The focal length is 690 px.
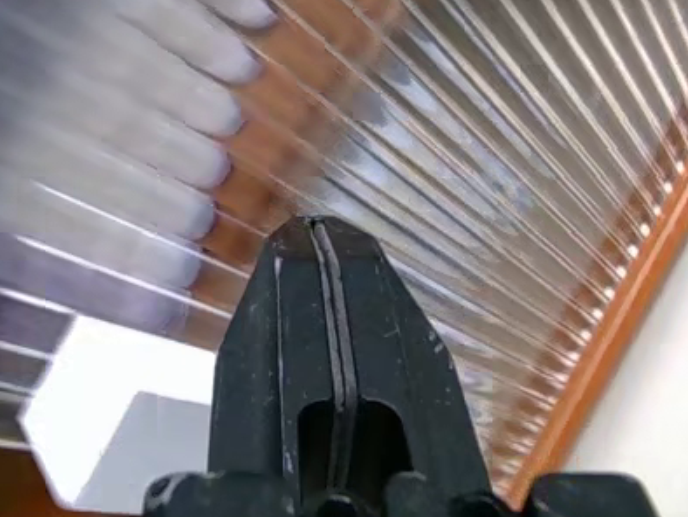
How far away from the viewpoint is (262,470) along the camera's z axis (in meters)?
0.064

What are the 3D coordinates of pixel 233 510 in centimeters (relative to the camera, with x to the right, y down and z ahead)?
(-0.9, 2.1, 5.8)

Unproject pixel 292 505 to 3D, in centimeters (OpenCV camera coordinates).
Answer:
(-0.4, 2.1, 5.9)

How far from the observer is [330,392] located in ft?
0.231

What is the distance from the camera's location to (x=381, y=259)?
0.089 metres

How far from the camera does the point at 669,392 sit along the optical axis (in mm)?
221

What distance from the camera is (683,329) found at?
0.226 meters

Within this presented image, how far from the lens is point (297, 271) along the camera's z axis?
0.278ft

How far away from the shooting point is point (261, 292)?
8.3 centimetres

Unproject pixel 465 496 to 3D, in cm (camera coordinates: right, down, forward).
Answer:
(1.0, 2.1, 6.2)

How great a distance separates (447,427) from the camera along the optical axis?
0.070 metres

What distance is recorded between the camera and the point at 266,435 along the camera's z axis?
0.067m
